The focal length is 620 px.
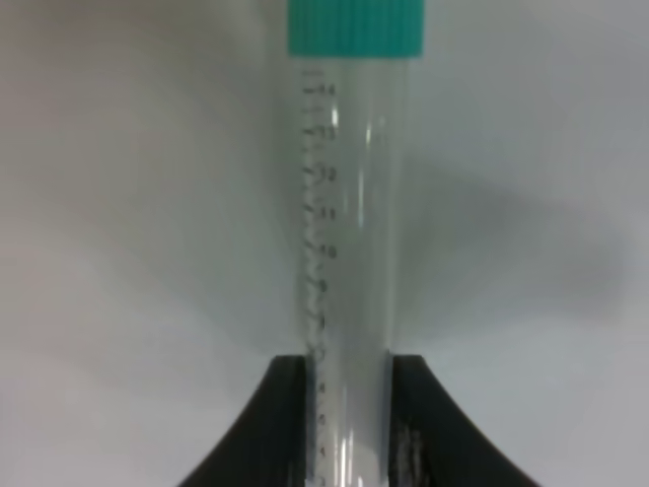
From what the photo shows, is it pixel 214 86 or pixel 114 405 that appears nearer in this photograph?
pixel 214 86

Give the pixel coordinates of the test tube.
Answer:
(350, 245)

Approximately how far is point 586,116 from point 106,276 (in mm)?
115

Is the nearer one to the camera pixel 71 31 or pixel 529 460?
pixel 71 31

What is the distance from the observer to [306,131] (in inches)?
5.41

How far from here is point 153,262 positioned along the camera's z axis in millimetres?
147

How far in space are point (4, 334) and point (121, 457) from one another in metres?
0.042

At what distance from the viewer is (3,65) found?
136mm

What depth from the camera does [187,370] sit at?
0.154 metres

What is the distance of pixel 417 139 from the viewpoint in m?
0.138

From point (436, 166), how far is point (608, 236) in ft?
0.140

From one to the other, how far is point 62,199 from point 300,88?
0.061m

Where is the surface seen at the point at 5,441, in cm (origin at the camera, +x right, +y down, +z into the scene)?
(-8.3, 5.1, 16.0)

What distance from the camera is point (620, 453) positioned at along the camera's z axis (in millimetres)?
156

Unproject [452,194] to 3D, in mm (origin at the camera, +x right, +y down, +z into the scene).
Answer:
(29, -12, 141)

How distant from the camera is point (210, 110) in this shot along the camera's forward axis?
0.137 meters

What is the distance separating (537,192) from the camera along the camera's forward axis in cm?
14.0
